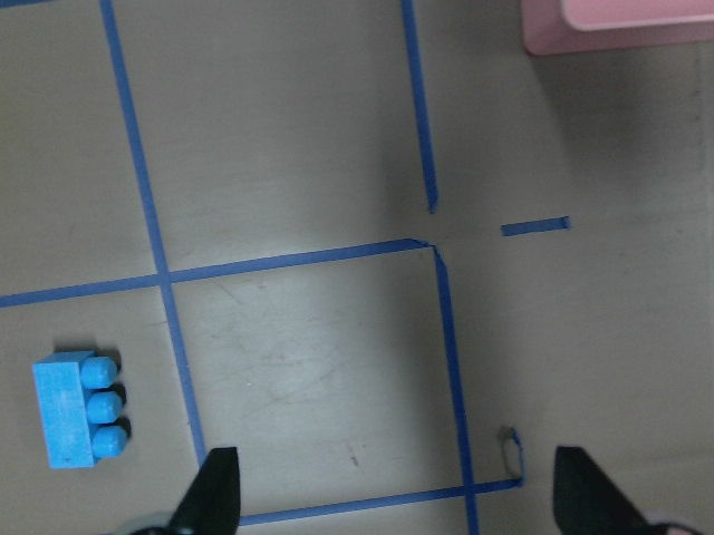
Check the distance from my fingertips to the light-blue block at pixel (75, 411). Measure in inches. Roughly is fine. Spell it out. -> fifteen inches
